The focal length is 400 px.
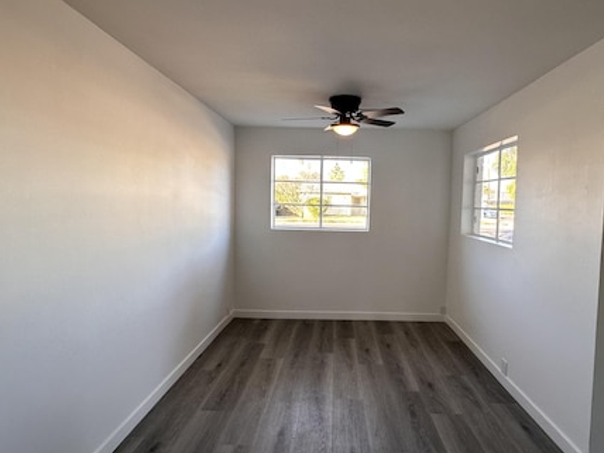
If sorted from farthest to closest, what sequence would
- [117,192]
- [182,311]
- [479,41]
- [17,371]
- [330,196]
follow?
[330,196] → [182,311] → [117,192] → [479,41] → [17,371]

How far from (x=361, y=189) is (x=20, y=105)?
3875mm

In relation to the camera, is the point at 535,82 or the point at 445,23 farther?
the point at 535,82

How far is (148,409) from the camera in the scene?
3.01 m

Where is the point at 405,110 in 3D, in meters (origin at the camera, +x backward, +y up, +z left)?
(-3.85, 1.13, -1.03)

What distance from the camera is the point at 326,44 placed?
2297 mm

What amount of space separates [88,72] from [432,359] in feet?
11.9

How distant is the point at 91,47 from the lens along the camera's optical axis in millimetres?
2256

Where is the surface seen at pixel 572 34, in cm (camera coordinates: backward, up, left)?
(-199, 102, -143)

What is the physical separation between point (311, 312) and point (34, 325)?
12.0ft

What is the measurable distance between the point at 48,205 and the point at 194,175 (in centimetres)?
191

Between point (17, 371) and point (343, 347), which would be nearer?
point (17, 371)

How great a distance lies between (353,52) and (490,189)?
2.35 metres

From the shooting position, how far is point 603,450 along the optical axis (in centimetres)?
214

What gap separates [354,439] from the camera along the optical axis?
2593mm

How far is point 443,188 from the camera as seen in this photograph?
16.3 feet

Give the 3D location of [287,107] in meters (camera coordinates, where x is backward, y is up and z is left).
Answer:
(-3.91, 1.14, 0.12)

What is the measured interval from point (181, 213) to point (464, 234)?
3.02 metres

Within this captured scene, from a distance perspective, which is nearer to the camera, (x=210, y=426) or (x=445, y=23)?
(x=445, y=23)

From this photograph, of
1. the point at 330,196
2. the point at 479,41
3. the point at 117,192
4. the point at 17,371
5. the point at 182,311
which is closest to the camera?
the point at 17,371

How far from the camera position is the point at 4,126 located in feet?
5.64

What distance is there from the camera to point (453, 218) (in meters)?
4.82

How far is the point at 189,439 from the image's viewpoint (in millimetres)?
2665
